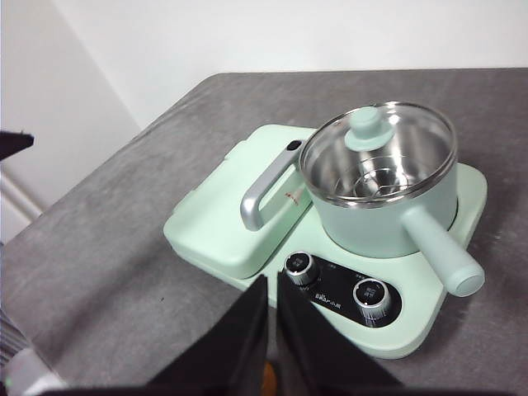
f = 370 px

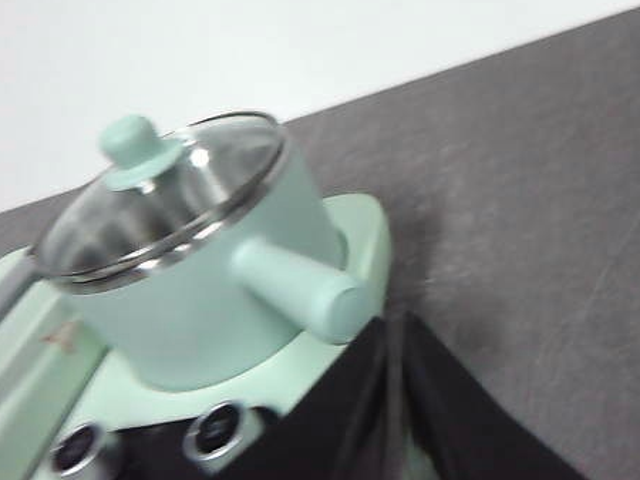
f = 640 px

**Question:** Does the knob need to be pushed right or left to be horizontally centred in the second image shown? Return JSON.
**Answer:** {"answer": "right"}

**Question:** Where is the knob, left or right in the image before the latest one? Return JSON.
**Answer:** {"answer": "right"}

